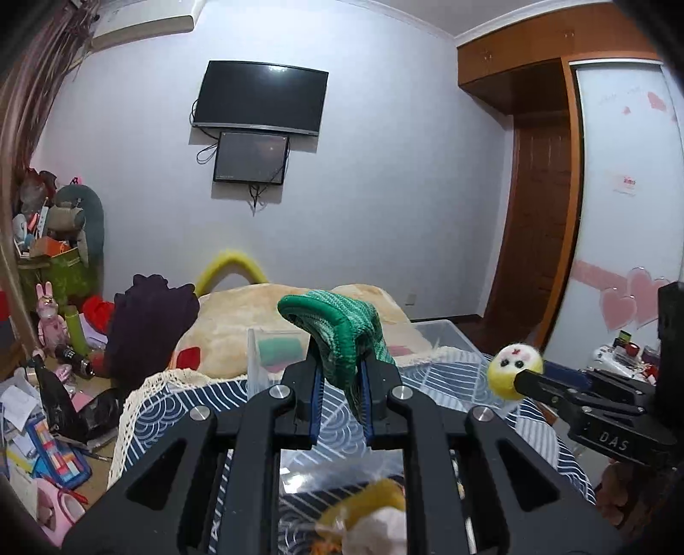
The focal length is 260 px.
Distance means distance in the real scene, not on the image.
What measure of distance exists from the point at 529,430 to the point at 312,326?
1.075ft

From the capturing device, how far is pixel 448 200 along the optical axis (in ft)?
6.012

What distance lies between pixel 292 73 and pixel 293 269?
120.9 centimetres

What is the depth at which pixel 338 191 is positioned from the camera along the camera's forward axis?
154.9cm

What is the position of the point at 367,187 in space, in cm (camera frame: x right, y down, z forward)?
(16.2, -56.9, 160.0)

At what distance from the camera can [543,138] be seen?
1495 millimetres

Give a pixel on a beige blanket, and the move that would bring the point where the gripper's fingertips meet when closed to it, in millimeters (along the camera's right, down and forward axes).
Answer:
[240,316], offset (-275, 72, 536)

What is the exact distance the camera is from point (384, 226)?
1.725 meters

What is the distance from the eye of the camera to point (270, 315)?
0.706 m

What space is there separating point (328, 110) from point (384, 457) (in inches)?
65.54

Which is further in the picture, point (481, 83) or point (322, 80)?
point (481, 83)

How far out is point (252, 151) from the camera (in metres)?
1.252

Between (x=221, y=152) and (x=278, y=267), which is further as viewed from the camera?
(x=278, y=267)

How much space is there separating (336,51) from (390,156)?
2.714ft

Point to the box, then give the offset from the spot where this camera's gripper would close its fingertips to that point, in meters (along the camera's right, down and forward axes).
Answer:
(444, 333), offset (0.140, 0.043, 0.204)

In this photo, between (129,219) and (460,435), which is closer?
(460,435)

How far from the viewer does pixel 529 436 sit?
0.727 feet

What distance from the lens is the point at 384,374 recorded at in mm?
98

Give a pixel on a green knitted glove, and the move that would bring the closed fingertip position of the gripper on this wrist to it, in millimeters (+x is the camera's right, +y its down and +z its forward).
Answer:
[342,333], offset (0, -12, -28)

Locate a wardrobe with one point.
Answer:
[619, 213]

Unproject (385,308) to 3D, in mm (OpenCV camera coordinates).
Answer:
(150, 109, 905)

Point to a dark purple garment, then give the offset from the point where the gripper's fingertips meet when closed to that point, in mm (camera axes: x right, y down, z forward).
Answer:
[149,324], offset (-512, 92, 425)
